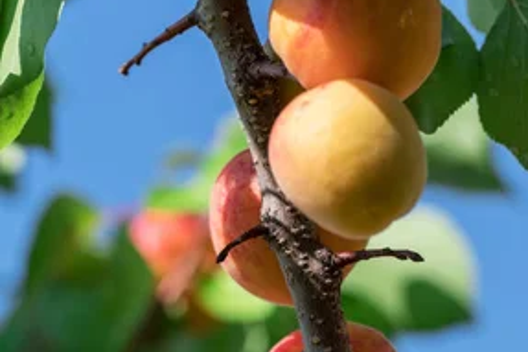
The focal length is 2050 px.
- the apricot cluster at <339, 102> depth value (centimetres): 51.6
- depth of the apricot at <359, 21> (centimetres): 53.2
